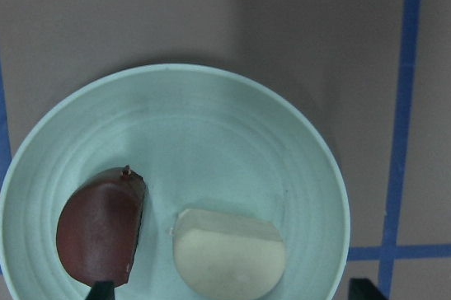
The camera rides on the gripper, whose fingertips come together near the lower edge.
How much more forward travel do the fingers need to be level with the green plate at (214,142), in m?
0.072 m
